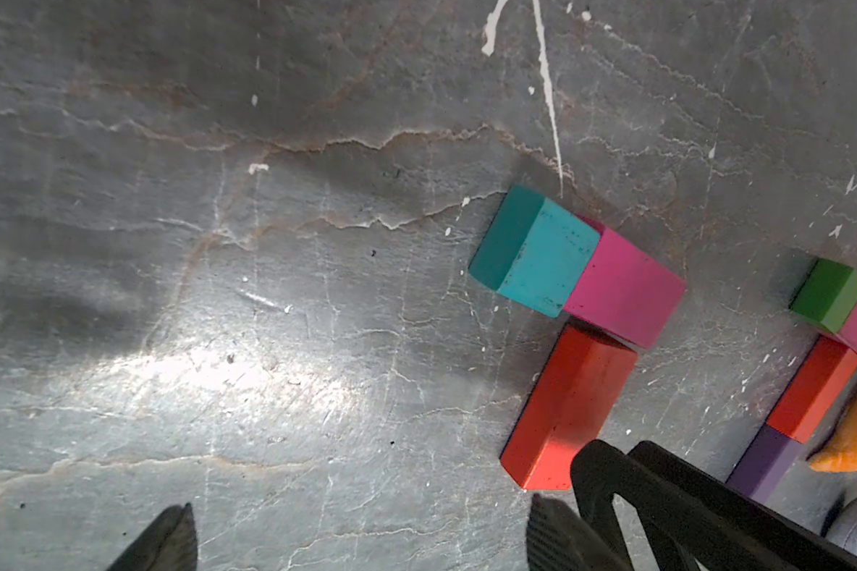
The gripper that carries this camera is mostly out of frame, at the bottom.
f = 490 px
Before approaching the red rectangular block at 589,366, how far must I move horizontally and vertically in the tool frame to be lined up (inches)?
3.2 inches to the right, 0.8 inches down

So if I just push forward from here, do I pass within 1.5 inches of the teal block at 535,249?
No

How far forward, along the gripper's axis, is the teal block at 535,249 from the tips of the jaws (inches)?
2.5 inches

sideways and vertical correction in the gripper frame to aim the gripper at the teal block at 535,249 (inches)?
2.0 inches to the right, 1.1 inches up

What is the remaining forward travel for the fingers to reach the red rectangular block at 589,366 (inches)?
3.0 inches

